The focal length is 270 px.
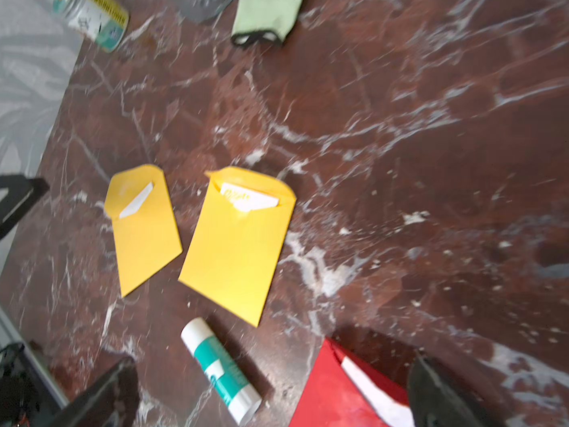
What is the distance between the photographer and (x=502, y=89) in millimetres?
193

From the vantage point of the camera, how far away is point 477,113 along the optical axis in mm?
197

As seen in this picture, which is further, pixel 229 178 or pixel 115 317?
pixel 115 317

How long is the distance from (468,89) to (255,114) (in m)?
0.187

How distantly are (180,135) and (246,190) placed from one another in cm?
14.0

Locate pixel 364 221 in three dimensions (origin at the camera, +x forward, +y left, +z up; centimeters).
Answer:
(21.7, -6.2, -0.6)

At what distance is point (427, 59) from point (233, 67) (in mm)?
208

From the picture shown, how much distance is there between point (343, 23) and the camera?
0.263m

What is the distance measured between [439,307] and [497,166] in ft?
0.308

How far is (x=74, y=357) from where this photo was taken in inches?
13.90

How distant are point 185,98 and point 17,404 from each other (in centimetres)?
45.2

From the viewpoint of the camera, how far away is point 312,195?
0.242 metres

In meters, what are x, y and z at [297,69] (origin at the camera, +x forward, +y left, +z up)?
(0.278, -0.013, 0.137)

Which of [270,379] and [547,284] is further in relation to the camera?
[270,379]

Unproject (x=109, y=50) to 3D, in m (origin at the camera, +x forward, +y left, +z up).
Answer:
(0.486, 0.326, 0.281)

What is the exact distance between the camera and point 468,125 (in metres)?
0.198

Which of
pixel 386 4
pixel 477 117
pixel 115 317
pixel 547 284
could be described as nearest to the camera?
pixel 547 284

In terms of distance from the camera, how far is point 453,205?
192 millimetres

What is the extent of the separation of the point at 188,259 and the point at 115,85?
35.7 cm

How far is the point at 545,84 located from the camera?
0.183 metres

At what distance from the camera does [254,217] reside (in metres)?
0.261

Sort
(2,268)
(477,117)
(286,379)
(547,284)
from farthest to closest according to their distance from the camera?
(2,268), (286,379), (477,117), (547,284)

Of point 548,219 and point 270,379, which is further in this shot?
point 270,379
